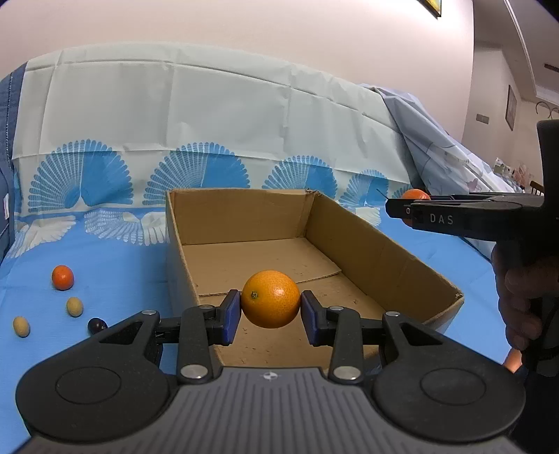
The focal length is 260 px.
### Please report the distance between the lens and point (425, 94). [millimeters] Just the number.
1139

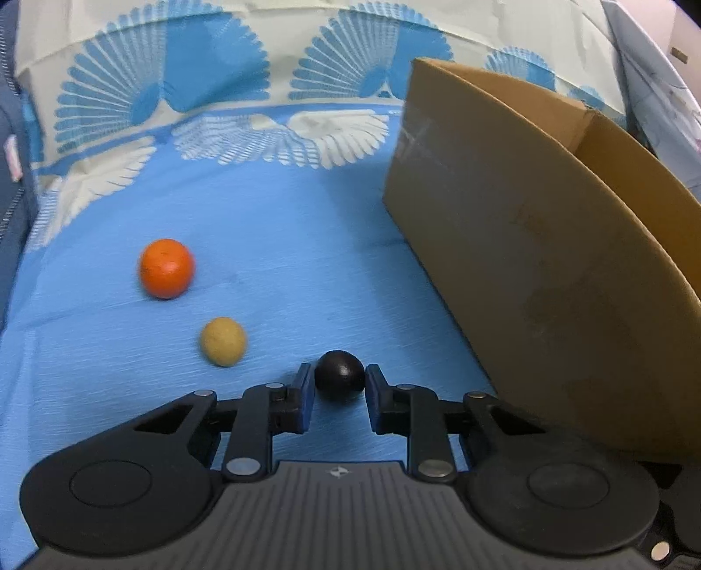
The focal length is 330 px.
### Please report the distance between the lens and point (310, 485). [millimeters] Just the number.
55

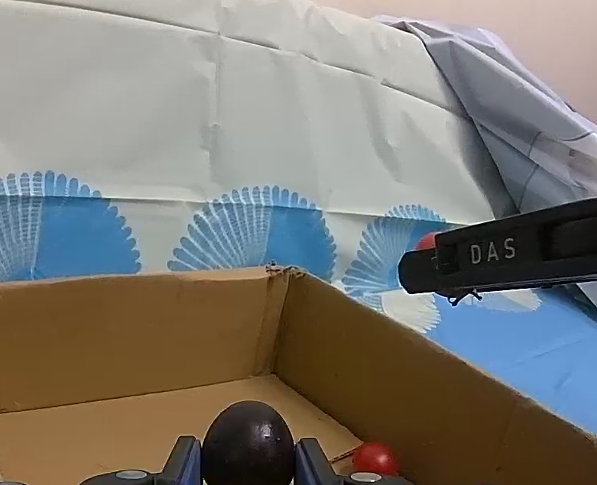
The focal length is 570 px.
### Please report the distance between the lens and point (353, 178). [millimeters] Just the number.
852

